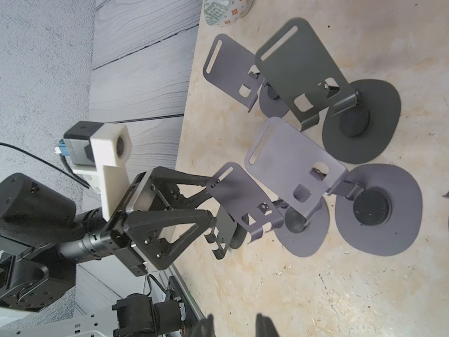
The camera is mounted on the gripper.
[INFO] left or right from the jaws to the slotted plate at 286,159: Right
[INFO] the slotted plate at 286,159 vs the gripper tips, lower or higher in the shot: Higher
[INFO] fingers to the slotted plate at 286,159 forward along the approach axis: 14.4 cm
